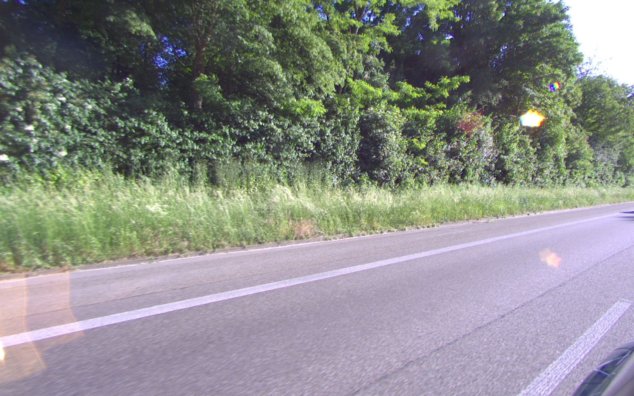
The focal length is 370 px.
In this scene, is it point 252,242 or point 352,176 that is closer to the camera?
point 252,242

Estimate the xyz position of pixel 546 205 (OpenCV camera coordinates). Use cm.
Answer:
(1373, 42, 2224)

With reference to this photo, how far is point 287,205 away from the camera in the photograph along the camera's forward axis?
10348 mm

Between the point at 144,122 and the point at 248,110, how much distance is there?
16.2 ft

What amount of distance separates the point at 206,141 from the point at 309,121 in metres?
5.06

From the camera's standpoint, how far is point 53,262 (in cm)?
638

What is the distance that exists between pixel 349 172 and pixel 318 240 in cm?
757

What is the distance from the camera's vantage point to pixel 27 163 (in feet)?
31.0

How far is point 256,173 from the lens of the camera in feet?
44.4

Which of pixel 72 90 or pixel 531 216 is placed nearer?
pixel 72 90

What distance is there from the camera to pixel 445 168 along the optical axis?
21562mm

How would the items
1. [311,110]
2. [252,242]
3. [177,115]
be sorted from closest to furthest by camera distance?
[252,242] → [177,115] → [311,110]

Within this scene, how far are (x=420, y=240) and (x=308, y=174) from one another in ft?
22.2

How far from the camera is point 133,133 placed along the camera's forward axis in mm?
11331

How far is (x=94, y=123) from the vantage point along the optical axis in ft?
34.4

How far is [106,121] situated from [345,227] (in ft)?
25.4

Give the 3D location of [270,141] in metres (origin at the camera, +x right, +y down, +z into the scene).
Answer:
(-1.84, -2.14, 14.37)

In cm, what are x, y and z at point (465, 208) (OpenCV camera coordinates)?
(648, 44, 1613)

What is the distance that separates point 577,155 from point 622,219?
26498mm

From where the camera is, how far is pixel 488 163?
26.5 m

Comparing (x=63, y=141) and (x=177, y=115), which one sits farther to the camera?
(x=177, y=115)

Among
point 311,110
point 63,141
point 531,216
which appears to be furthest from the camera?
point 531,216

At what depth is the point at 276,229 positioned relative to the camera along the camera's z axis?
951 centimetres
